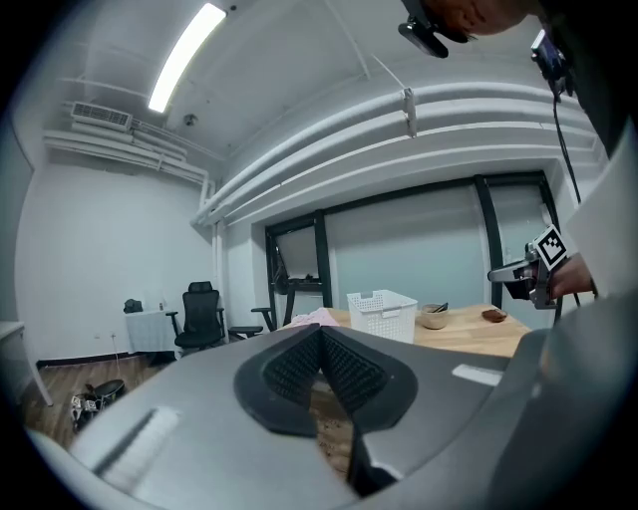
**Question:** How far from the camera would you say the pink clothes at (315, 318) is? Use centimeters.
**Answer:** Depth: 77.0 cm.

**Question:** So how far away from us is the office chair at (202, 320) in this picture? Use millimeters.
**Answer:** Somewhere near 1657 mm.

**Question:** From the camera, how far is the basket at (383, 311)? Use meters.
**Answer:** It's roughly 0.539 m from the lens.

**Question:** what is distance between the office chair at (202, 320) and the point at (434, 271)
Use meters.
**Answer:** roughly 2.818 m

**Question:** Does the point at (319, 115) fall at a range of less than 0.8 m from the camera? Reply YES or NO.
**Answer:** NO

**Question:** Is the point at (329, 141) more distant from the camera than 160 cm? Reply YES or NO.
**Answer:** NO

